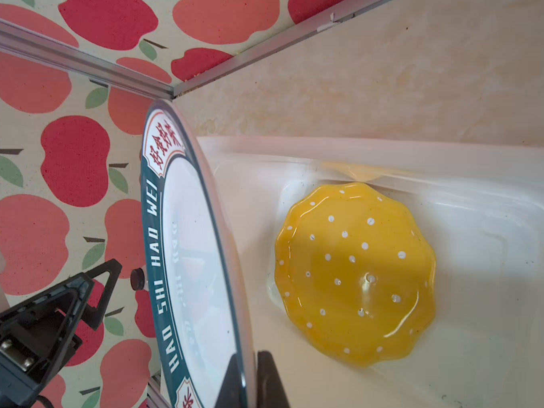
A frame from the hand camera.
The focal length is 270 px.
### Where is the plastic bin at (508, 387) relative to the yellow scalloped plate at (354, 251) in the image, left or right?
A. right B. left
A

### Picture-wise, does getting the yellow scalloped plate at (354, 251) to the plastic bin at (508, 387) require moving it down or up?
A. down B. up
A

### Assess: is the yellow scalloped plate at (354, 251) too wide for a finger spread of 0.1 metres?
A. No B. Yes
B

